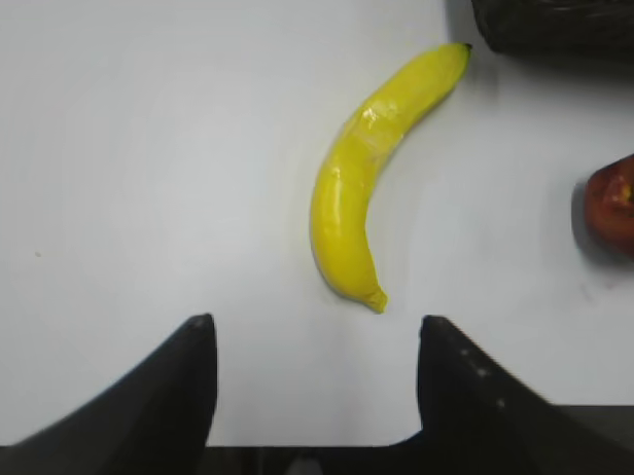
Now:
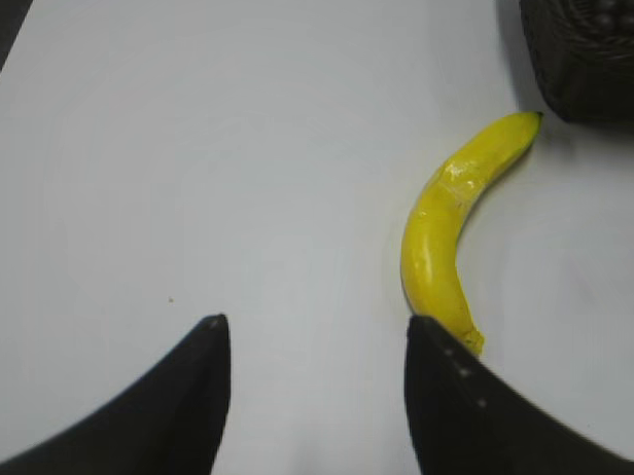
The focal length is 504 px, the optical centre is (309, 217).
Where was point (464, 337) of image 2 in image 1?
[368, 299]
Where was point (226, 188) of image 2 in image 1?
[110, 121]
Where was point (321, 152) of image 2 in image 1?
[225, 76]
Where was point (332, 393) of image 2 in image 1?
[236, 354]
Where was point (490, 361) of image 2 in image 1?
[391, 318]
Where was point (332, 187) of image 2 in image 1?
[238, 123]
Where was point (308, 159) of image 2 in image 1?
[209, 85]
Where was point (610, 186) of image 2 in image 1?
[529, 129]
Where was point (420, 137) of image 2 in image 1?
[339, 61]
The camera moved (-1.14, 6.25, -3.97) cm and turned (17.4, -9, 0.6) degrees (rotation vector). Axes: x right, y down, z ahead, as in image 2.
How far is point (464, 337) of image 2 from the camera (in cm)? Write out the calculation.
Same point in image 1: (368, 299)
Lens distortion: small
Without the rotation = (368, 299) rotated by (-17.4, 9, -0.6) degrees = (464, 475)
Parallax in y = 475 - 337 = 138 px
Pixels from centre = 475 - 217 = 258 px
Depth = (focal length * move down - pixels from centre * move ahead) / parallax = (504 * 6.25 - 258 * (-3.97)) / 138 = (3150 - (-1024.26)) / 138 = 4174.26 / 138 = 30.2 cm
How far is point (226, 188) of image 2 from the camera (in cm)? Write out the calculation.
Same point in image 1: (110, 121)
Lens distortion: small
Without the rotation = (110, 121) rotated by (-17.4, 9, -0.6) degrees = (199, 278)
Parallax in y = 278 - 188 = 90 px
Pixels from centre = 278 - 217 = 61 px
Depth = (focal length * move down - pixels from centre * move ahead) / parallax = (504 * 6.25 - 61 * (-3.97)) / 90 = (3150 - (-242.17)) / 90 = 3392.17 / 90 = 37.7 cm
